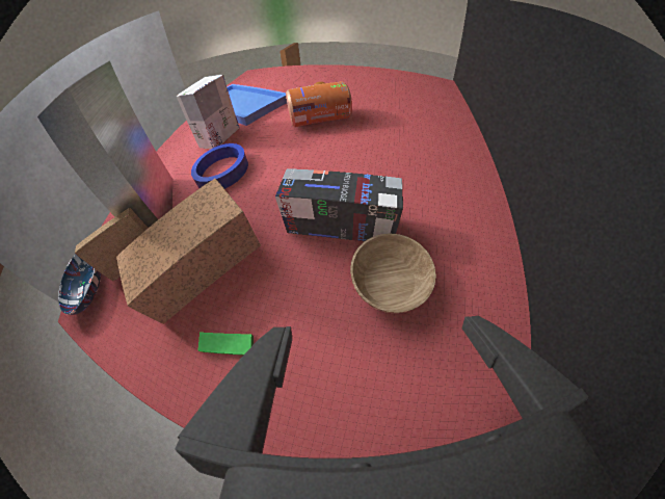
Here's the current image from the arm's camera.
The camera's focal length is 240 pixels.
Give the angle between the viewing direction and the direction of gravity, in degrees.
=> ~31 deg
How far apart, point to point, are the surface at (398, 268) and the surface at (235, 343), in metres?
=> ~0.185 meters
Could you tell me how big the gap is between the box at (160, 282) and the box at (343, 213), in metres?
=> ~0.035 meters
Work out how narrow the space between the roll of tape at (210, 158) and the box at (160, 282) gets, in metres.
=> ~0.055 meters
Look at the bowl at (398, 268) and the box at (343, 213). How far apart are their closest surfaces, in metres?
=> ~0.006 meters
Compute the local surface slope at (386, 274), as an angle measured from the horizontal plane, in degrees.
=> ~0 deg
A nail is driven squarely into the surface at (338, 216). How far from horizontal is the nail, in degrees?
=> ~0 deg
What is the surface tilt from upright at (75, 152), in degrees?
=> ~0 deg
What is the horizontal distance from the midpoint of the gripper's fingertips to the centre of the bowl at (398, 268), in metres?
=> ~0.082 meters
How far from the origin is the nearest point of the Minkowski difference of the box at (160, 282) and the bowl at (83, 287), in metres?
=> ~0.093 meters
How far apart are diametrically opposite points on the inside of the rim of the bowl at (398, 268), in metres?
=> ~0.079 meters
